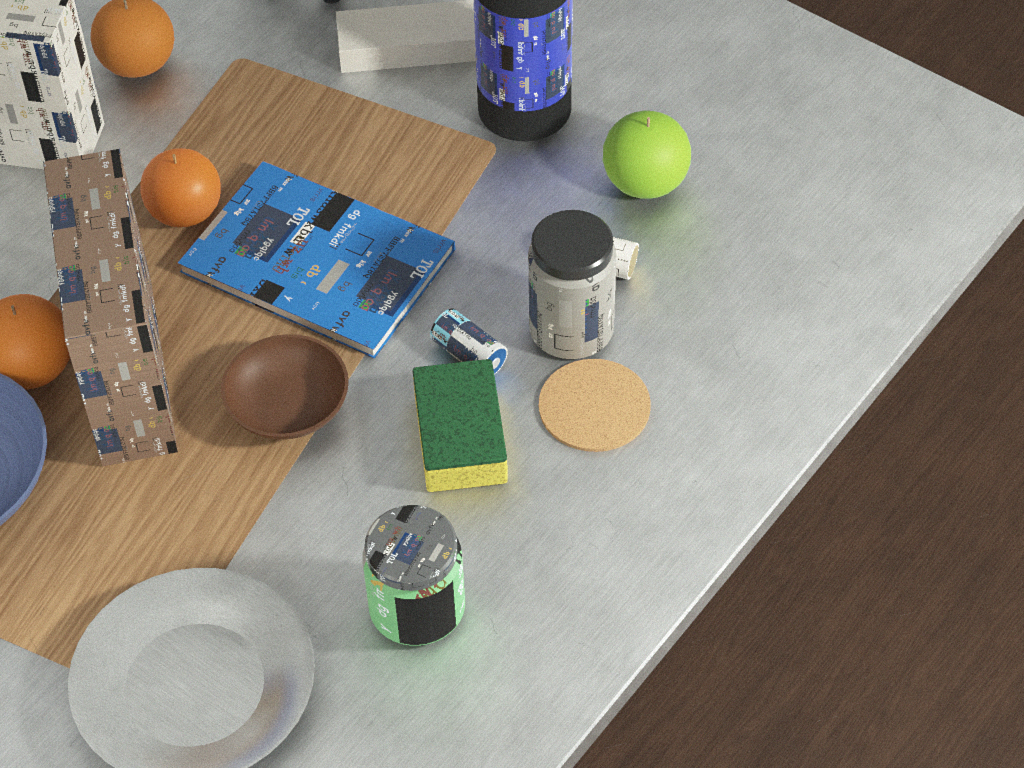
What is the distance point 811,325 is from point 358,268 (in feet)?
1.306

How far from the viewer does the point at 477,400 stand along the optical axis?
5.839ft

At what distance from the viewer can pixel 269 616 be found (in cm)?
168.5

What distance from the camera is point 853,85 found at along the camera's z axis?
2040 millimetres

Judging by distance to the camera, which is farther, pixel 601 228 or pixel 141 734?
pixel 601 228

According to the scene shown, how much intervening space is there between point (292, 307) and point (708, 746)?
829 mm

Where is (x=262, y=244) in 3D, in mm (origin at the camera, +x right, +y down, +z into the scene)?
(-221, -124, 1915)

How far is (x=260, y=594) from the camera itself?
1.692 meters

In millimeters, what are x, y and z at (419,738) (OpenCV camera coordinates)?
(-70, 269, 1637)

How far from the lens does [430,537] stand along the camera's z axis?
5.353 ft

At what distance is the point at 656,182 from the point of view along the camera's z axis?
6.281 ft

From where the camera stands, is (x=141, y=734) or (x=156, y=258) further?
(x=156, y=258)

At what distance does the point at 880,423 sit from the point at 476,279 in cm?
92.5

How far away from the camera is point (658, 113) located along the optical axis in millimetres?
1929

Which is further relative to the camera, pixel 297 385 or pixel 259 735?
pixel 297 385

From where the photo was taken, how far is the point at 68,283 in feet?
5.528

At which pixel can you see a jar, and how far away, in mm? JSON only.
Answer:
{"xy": [571, 284], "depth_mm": 1767}

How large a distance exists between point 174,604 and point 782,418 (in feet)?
1.721

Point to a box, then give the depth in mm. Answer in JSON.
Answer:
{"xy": [109, 307], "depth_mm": 1670}
